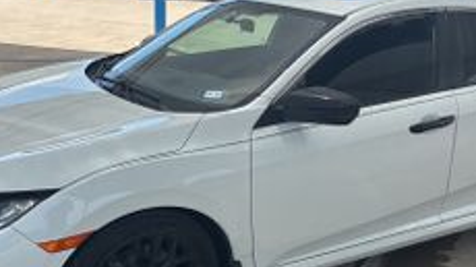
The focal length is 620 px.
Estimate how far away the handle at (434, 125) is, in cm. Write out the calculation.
Endpoints: (409, 129), (454, 118)
True size ≈ 22.2 cm
Size in the image = √((454 − 409)² + (129 − 118)²) = 46 px
Distance = focal length × true size ÷ size in the image = 620 × 22.2 ÷ 46 = 299.2 cm
